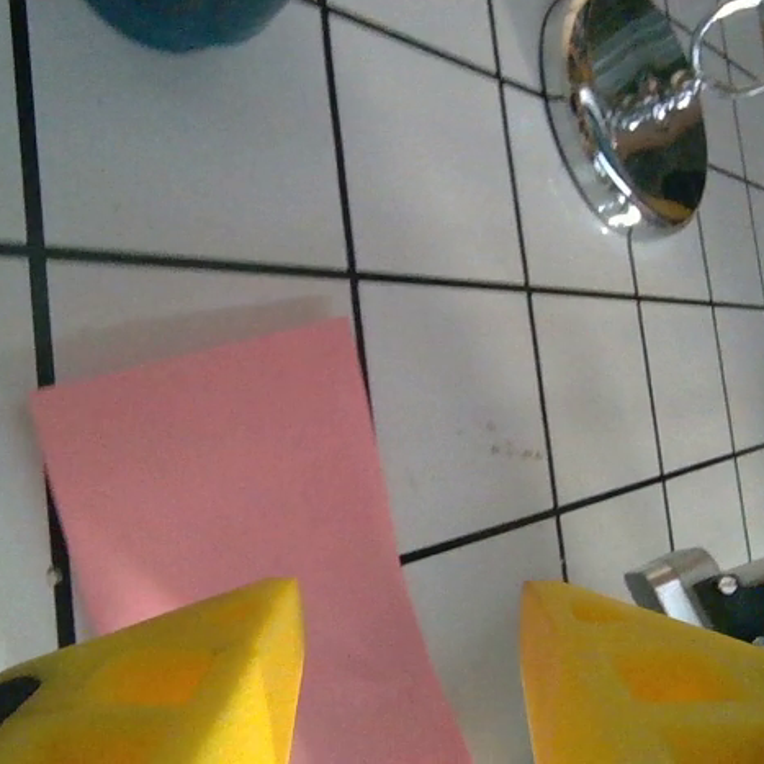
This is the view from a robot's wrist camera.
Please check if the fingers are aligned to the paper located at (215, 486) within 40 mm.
no
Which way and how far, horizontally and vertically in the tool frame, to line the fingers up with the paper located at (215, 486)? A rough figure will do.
left 54 mm and down 37 mm
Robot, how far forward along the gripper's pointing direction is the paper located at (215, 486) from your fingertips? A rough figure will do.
about 81 mm
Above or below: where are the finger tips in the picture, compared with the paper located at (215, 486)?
below
